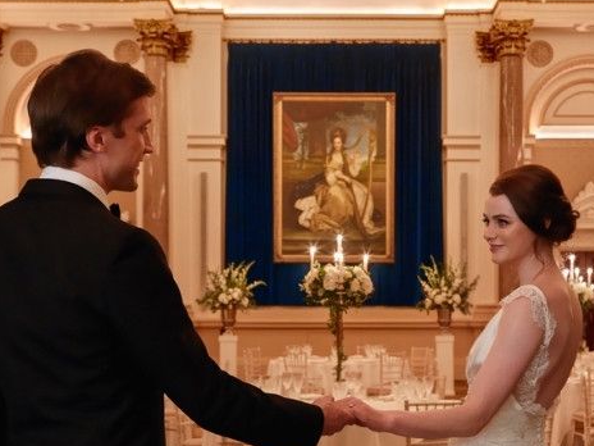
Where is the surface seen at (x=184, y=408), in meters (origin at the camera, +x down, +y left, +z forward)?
(0.39, 0.24, 1.91)

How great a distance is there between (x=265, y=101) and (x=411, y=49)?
2480mm

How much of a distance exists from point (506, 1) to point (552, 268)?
12.2 metres

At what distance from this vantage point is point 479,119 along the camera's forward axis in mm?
14561

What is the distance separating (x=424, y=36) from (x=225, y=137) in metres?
3.56

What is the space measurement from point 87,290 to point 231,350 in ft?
29.3

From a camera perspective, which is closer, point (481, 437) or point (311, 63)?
point (481, 437)

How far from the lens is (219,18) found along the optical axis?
14750 mm

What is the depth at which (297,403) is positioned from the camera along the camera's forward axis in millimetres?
2205

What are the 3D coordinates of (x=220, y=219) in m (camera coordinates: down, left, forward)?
(-0.04, 1.20, 14.62)

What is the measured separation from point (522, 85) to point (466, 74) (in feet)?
2.98

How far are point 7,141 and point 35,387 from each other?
13.5m

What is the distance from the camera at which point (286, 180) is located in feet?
48.5

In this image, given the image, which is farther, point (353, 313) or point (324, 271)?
point (353, 313)

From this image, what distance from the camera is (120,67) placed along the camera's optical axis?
79.4 inches

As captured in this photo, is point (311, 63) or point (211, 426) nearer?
point (211, 426)

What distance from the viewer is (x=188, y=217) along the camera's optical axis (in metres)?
14.5

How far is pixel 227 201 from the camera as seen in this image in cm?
1473

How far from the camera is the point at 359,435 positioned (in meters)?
6.02

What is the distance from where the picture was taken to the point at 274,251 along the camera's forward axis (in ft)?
48.1

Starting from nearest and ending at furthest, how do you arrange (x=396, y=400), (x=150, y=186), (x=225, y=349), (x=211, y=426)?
(x=211, y=426) < (x=396, y=400) < (x=225, y=349) < (x=150, y=186)

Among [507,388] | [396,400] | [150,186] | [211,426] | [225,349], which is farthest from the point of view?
[150,186]

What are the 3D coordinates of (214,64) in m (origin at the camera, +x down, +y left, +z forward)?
(-2.48, 1.29, 14.73)
